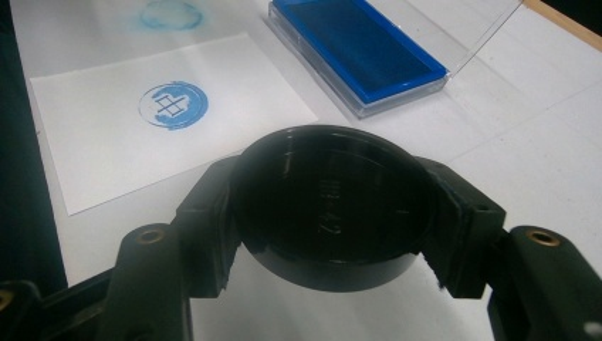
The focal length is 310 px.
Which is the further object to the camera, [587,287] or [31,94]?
[31,94]

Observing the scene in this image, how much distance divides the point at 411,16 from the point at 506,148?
172 mm

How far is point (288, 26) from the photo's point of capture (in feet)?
0.819

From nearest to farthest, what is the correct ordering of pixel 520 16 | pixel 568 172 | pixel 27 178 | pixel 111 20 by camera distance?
pixel 27 178, pixel 568 172, pixel 111 20, pixel 520 16

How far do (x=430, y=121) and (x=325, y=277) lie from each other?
0.194 meters

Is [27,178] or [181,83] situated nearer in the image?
[27,178]

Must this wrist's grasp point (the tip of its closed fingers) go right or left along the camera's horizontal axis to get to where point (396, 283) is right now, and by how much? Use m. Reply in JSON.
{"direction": "right", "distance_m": 0.039}

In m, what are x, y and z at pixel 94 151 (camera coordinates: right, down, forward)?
(-0.115, -0.011, 0.171)

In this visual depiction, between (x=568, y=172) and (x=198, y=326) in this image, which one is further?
(x=568, y=172)

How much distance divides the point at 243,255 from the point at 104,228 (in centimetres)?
6.8

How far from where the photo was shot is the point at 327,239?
3.12 inches

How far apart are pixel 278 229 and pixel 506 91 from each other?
10.61 inches

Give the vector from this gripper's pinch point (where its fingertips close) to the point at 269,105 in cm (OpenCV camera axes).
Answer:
(-3.0, -5.0, 9.8)

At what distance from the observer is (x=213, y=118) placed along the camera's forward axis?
0.197m

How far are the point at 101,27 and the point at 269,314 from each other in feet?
0.788

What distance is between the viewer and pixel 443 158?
0.677ft

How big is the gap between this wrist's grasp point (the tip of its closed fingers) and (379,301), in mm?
72

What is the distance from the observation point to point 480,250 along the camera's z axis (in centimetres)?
6.5

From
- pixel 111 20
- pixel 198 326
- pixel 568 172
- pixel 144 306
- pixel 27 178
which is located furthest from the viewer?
pixel 111 20

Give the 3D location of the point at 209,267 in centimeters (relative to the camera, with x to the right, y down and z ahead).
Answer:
(-1.9, 2.0, 6.3)

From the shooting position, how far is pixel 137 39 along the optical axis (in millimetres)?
230

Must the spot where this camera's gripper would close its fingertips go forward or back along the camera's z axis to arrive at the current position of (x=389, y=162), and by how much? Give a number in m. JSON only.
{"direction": "back", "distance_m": 0.024}

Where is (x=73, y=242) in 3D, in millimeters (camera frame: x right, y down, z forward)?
(-105, 33, 142)

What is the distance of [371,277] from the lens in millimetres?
65

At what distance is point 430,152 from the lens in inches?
8.17

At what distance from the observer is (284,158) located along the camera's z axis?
0.092m

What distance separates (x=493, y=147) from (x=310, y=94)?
13.7cm
